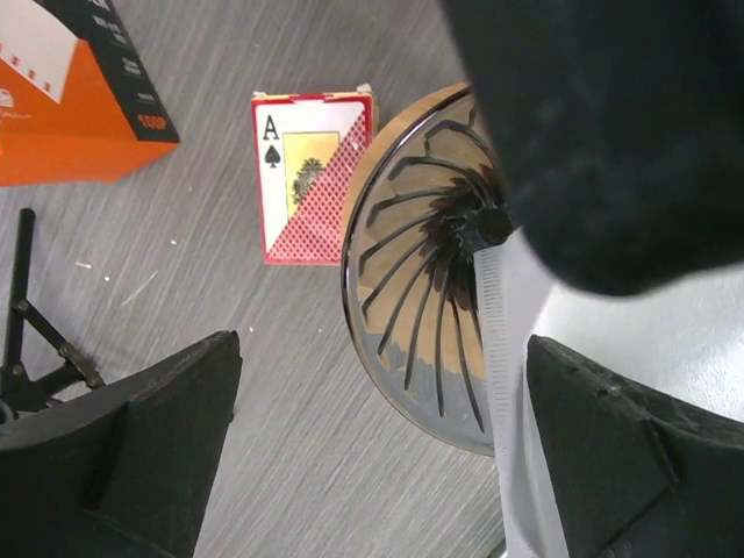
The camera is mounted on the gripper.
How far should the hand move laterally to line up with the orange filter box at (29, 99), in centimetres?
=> 13.8 to the left
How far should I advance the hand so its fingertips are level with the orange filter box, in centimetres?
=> 9.7
